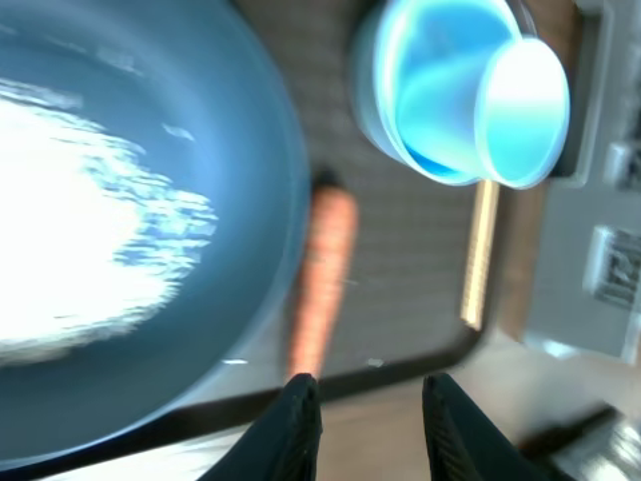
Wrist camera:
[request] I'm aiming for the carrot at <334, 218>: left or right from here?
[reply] Left.
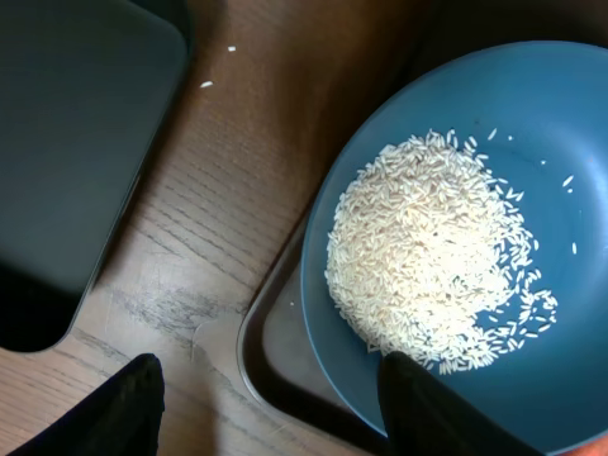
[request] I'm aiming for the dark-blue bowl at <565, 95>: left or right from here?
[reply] Right.
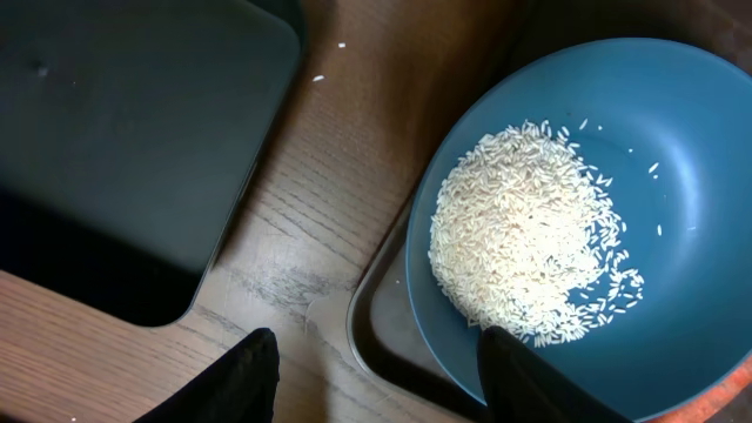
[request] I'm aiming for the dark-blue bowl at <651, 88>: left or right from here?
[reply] Right.
